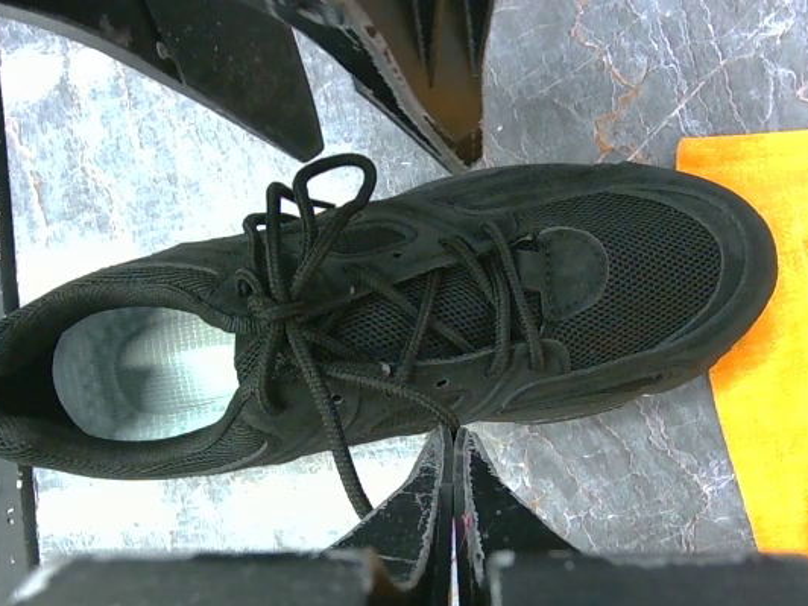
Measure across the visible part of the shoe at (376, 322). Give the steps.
Actual span ≈ 23.4 cm
Edge pixels: (32, 464), (713, 184)
Span in the image = sqrt((713 - 32)^2 + (464 - 184)^2) = 736 px
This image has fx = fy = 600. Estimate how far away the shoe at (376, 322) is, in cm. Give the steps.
Depth = focal length * actual span / span in the image = 600 * 23.4 / 736 = 19.1 cm
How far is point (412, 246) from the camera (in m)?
0.184
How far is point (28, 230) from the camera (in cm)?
30.0
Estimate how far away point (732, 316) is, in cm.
19.2
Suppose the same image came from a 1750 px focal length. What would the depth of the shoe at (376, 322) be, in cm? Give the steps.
Depth = focal length * actual span / span in the image = 1750 * 23.4 / 736 = 55.6 cm
